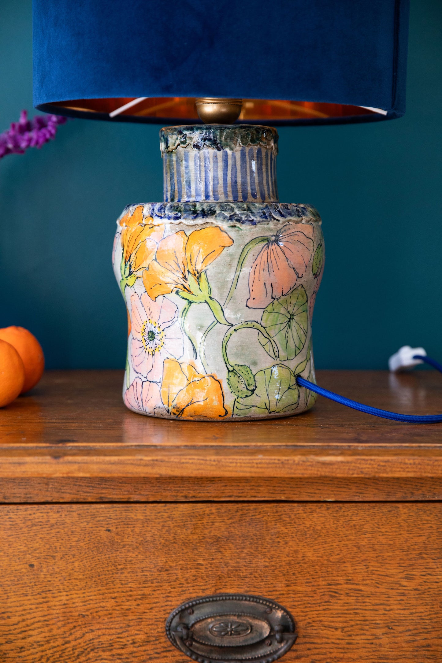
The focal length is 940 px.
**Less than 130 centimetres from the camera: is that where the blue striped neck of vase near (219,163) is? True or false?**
true

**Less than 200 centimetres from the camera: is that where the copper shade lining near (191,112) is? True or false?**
true

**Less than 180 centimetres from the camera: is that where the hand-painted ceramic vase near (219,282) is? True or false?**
true

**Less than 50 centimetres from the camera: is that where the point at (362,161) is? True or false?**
false

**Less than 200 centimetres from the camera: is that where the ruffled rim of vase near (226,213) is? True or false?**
true

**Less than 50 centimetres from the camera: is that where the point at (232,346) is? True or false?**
false

